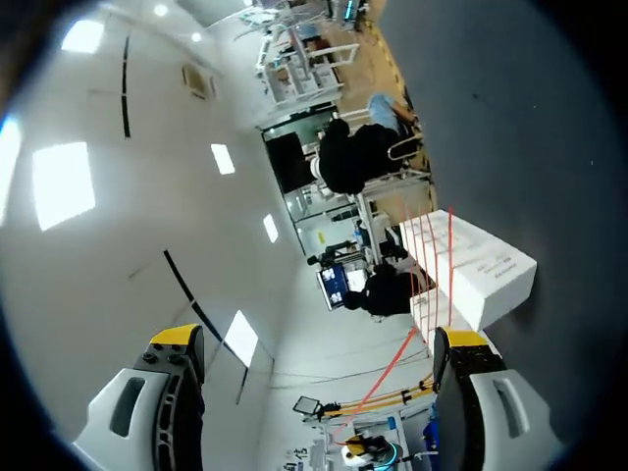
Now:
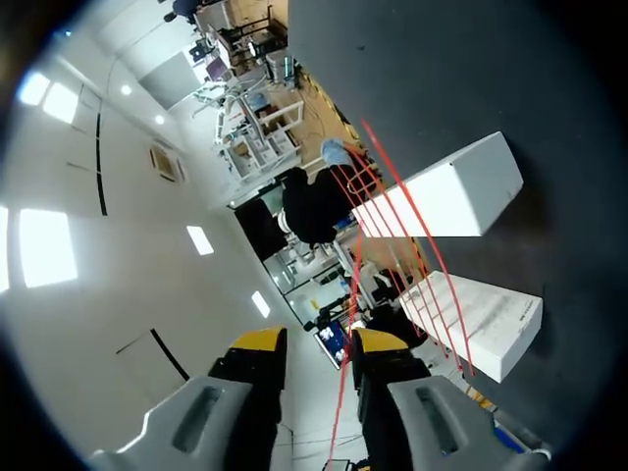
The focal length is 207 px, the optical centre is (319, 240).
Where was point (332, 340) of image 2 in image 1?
[332, 281]
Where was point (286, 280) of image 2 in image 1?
[298, 206]
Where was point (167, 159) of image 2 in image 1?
[199, 77]
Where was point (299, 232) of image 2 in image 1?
[330, 181]
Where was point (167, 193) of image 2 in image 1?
[195, 111]
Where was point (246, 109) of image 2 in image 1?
[295, 39]
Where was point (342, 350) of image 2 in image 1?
[339, 294]
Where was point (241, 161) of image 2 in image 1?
[279, 86]
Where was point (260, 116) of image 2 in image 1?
[308, 46]
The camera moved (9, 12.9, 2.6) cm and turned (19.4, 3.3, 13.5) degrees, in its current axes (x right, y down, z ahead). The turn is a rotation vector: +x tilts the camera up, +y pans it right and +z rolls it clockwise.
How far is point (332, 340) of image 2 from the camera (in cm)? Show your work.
In image 1: (332, 281)
Lens distortion: too large to triangulate
Depth ≈ 229.7 cm
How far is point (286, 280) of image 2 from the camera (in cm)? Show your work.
In image 1: (298, 206)
Lens distortion: small
Without the rotation = (298, 206) rotated by (-19.4, -3.3, -13.5) degrees = (287, 284)
Shift in y = 284 − 280 = 4 px, too small to triangulate
Depth ≈ 602.8 cm
